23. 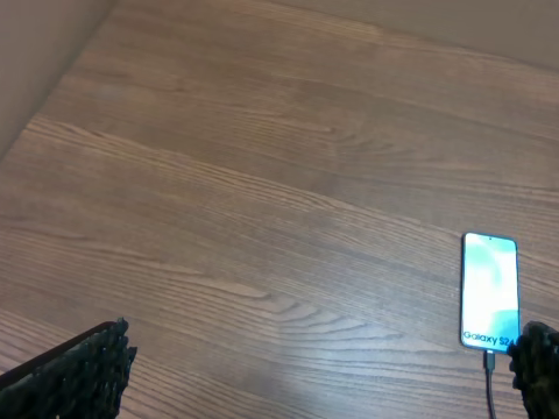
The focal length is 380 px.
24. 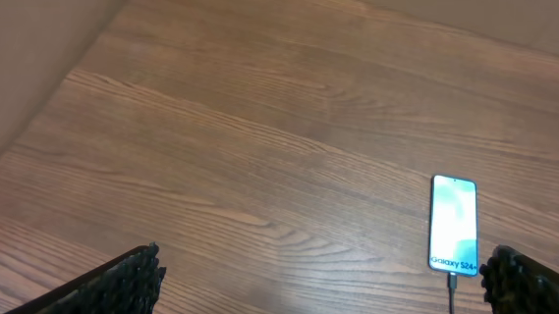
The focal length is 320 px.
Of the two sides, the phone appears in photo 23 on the right.
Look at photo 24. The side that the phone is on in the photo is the right.
